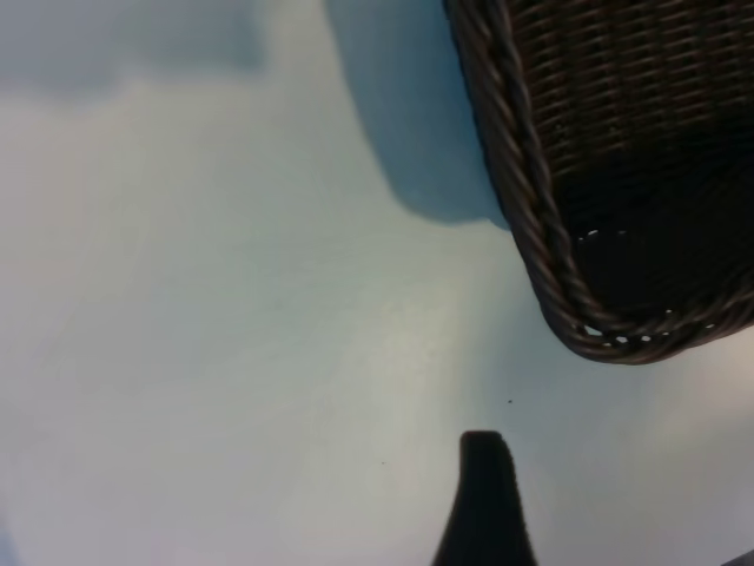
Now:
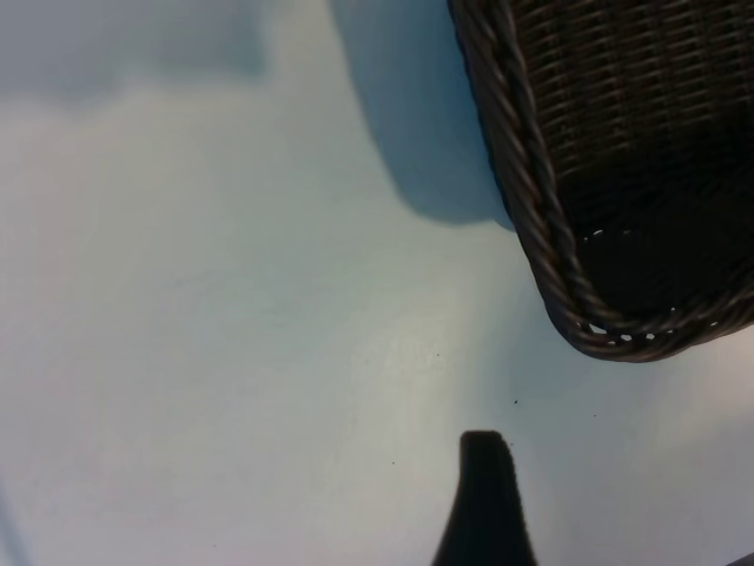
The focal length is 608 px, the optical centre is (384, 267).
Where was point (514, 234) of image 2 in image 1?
[509, 233]
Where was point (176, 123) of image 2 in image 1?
[167, 121]
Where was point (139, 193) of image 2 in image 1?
[129, 192]
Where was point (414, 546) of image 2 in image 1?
[407, 547]
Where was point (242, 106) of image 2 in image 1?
[234, 104]
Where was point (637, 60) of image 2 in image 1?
[633, 60]
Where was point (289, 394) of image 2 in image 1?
[281, 395]
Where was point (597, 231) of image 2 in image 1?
[592, 232]
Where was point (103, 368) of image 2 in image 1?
[92, 369]
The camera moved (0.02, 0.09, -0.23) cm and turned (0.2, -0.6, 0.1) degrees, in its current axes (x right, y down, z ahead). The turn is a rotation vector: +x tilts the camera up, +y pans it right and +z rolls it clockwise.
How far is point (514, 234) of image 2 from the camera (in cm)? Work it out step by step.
In image 1: (509, 233)
Lens distortion: small
With the camera's turn undone = (509, 233) rotated by (-0.2, 0.6, -0.1) degrees = (516, 235)
Shift in x = 516 - 514 = 2 px, too small to triangulate
Depth by eye ~ 27.4 cm
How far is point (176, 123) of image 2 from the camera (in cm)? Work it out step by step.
In image 1: (167, 121)
Lens distortion: small
With the camera's turn undone = (167, 121) rotated by (-0.2, 0.6, -0.1) degrees = (174, 124)
Shift in x = 174 - 176 = -2 px, too small to triangulate
Depth by eye ~ 23.0 cm
